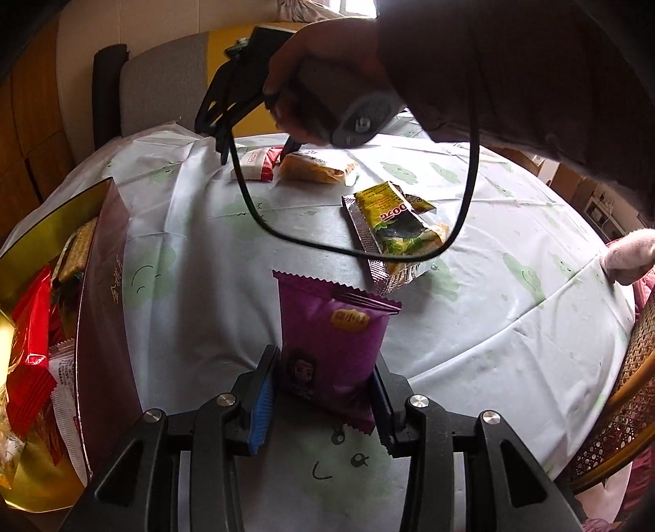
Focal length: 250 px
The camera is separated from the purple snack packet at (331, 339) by four inches.
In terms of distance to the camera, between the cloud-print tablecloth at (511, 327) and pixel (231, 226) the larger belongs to pixel (231, 226).
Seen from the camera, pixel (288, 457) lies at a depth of four inches.
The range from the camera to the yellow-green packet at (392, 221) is seven inches.
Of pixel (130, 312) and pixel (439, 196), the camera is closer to pixel (130, 312).
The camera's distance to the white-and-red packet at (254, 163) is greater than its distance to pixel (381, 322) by six inches.
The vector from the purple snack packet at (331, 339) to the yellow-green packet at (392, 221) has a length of four inches.
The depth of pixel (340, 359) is four inches.
